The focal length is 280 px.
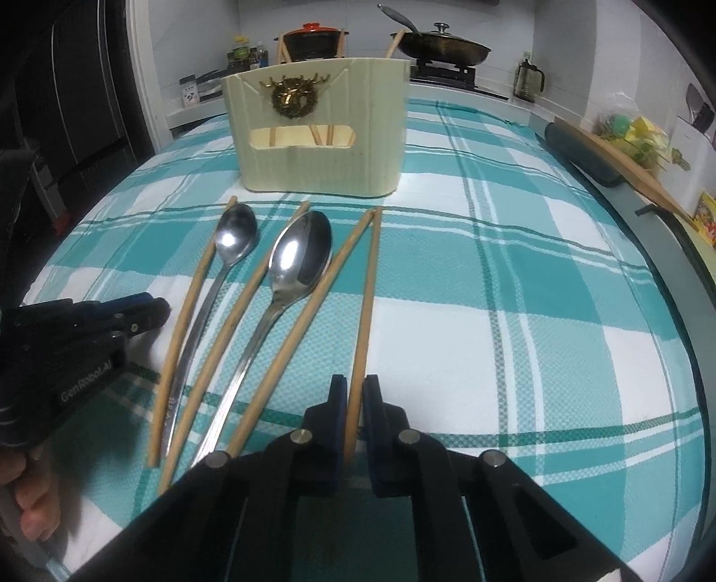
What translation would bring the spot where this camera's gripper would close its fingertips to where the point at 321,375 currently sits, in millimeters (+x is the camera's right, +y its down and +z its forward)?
(-17, -5, 0)

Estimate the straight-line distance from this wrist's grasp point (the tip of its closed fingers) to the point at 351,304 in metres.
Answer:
0.047

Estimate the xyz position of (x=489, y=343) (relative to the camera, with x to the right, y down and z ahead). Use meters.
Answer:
(0.074, 0.018, 0.137)

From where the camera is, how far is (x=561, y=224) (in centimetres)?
20.8

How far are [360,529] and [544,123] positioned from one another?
27.93 inches

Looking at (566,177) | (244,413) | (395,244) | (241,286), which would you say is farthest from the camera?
(566,177)

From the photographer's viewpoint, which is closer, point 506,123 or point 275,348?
point 275,348

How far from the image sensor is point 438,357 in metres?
0.134

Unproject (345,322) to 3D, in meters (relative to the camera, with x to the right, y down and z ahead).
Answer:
(-0.005, 0.007, 0.148)

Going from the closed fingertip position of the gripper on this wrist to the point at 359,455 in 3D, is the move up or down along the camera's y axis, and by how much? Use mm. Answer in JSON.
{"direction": "down", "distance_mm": 26}

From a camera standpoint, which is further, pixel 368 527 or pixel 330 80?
pixel 330 80

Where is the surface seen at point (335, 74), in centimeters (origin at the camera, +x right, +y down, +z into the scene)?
(-1.3, -16.6, 14.1)

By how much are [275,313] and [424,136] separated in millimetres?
351

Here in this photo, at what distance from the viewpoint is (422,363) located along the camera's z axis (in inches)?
5.20

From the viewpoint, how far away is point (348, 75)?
141 millimetres

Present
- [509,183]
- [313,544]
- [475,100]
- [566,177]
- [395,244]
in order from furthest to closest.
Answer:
[475,100] > [566,177] > [509,183] > [395,244] > [313,544]

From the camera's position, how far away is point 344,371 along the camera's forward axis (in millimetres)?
131

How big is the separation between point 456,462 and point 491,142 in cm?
46.8

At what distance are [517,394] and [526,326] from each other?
1.80 inches

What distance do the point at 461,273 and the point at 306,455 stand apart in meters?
0.145

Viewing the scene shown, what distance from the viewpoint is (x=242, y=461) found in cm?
6.9

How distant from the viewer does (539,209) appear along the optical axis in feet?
0.728

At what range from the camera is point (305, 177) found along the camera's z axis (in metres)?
0.220

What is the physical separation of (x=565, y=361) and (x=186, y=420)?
8.27 inches

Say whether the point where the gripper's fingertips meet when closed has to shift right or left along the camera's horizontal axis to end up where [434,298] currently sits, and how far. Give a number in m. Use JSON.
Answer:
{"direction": "right", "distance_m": 0.046}

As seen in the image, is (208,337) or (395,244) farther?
(395,244)

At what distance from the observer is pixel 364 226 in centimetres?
19.5
